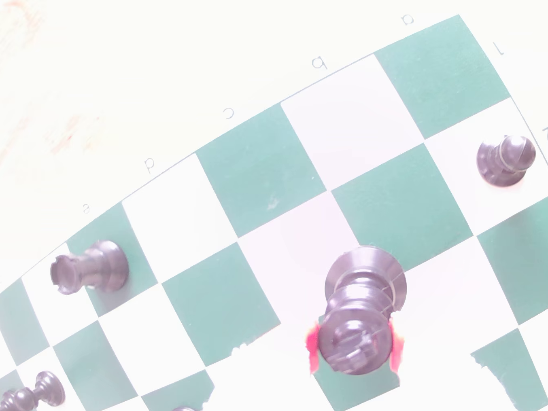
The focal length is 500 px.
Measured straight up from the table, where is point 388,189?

Its height is 0.0 cm.

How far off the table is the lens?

It's 17.5 cm up.

